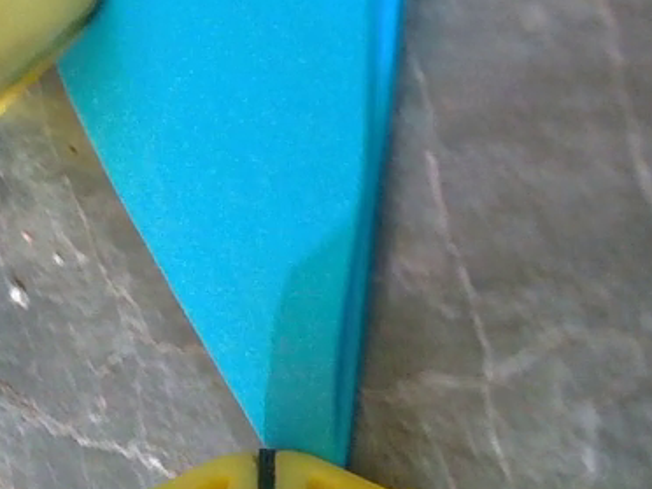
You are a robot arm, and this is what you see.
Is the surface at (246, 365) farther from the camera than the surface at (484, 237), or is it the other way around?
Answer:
The farther one is the surface at (246, 365).
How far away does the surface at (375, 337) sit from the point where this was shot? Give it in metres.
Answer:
I'd say 0.080 meters.
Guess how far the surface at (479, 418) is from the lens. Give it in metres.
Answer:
Its depth is about 0.075 meters.
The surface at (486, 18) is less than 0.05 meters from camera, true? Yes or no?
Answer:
no
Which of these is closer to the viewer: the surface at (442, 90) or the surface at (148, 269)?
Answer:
It looks like the surface at (442, 90) is nearer.
